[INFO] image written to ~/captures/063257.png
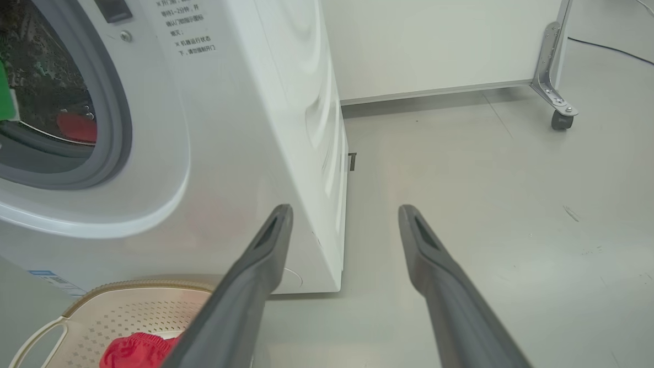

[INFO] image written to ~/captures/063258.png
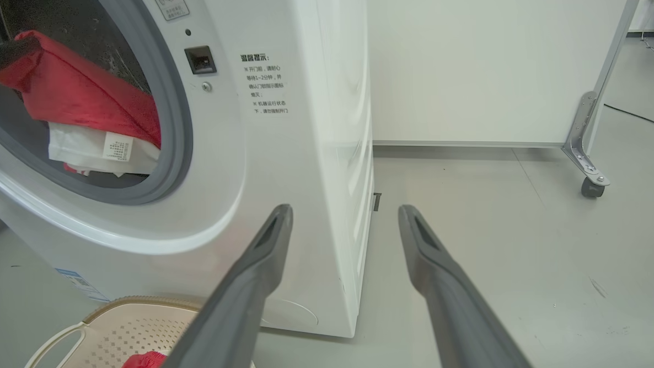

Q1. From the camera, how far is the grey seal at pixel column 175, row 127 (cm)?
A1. 26.6cm

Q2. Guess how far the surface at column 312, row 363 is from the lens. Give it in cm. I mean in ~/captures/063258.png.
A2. 42.3cm

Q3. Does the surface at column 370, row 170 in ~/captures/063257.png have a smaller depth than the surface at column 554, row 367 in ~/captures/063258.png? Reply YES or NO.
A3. NO

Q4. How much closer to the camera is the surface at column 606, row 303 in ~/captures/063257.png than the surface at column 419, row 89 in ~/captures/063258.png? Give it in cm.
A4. 37.8cm

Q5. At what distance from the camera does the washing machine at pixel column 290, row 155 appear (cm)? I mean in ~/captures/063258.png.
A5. 24.1cm

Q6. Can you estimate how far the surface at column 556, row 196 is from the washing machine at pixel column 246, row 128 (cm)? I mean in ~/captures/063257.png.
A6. 61.3cm

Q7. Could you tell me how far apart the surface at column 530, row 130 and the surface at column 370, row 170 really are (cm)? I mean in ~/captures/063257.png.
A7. 43.8cm

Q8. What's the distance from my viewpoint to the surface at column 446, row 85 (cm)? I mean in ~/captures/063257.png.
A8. 77.9cm

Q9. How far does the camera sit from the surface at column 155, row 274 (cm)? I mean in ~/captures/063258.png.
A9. 40.7cm

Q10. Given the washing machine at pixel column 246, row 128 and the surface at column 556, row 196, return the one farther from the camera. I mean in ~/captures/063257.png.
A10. the surface at column 556, row 196

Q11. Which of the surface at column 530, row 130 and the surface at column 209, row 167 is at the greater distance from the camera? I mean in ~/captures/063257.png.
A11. the surface at column 530, row 130

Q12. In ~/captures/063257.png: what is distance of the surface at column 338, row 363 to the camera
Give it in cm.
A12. 38.0cm

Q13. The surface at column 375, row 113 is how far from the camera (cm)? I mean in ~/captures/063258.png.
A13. 80.2cm

